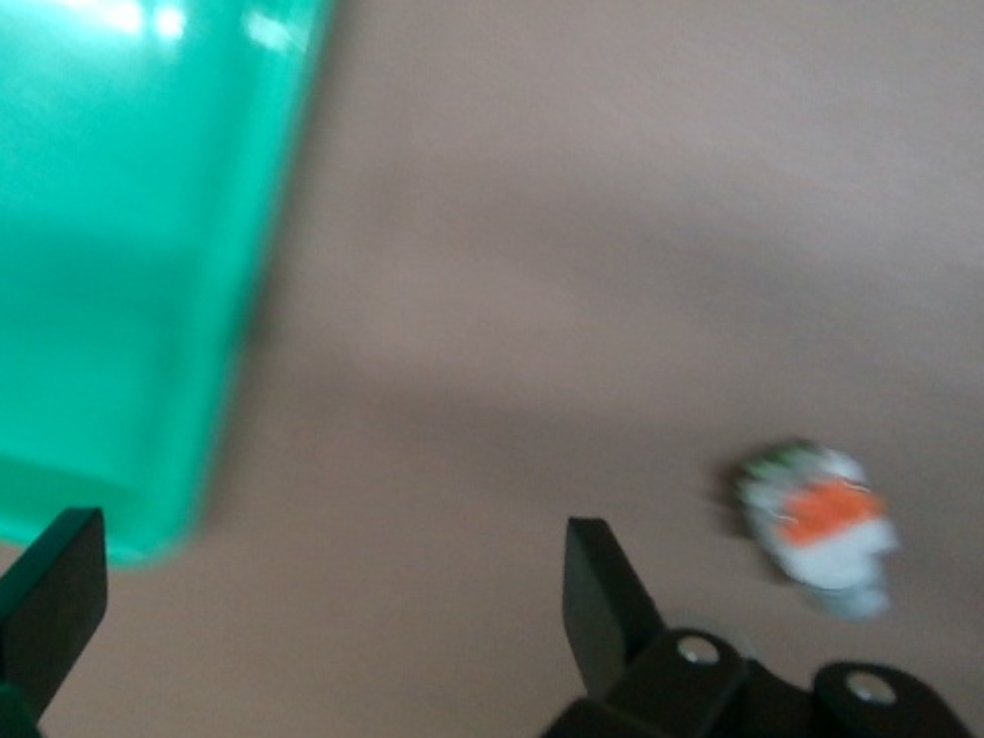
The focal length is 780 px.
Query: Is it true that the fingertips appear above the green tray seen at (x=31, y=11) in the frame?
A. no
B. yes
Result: A. no
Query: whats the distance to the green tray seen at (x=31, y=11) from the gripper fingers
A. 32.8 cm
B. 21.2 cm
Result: B. 21.2 cm
